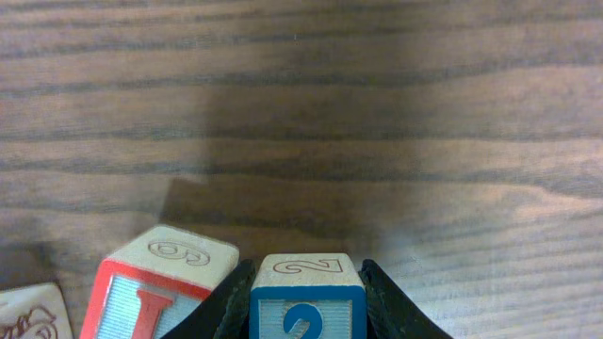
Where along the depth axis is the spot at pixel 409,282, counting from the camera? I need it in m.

0.108

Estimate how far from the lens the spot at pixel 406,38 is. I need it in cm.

10.0

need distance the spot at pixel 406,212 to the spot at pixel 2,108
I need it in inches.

5.5

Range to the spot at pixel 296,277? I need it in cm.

8.0

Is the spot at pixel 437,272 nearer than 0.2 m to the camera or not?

yep

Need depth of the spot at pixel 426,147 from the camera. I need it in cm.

10.4

